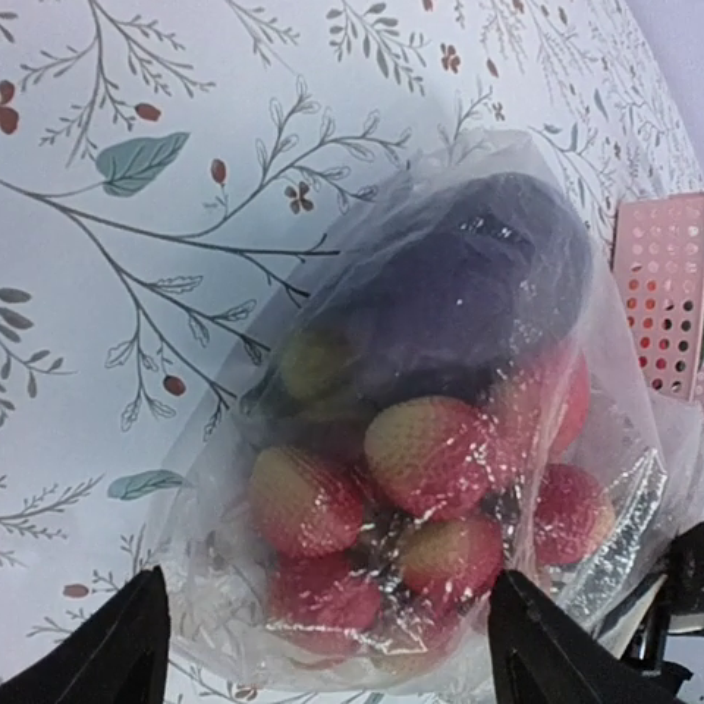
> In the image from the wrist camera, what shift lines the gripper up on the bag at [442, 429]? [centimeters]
2.9 centimeters to the right; 1.4 centimeters up
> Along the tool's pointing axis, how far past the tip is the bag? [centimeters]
About 4.1 centimeters
